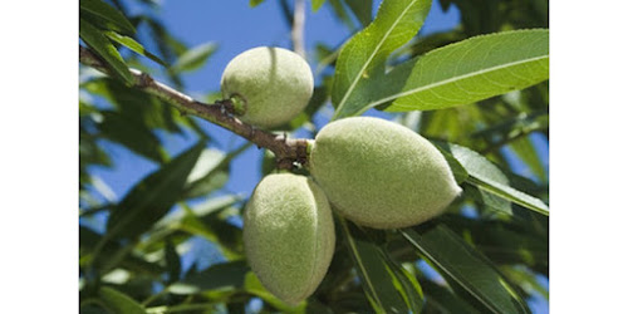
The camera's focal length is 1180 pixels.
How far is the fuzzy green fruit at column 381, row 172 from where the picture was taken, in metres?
0.28
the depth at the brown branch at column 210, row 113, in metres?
0.31
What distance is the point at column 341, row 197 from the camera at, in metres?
0.29
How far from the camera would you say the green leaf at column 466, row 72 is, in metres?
0.32
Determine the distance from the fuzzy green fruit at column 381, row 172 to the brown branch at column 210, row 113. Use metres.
0.05
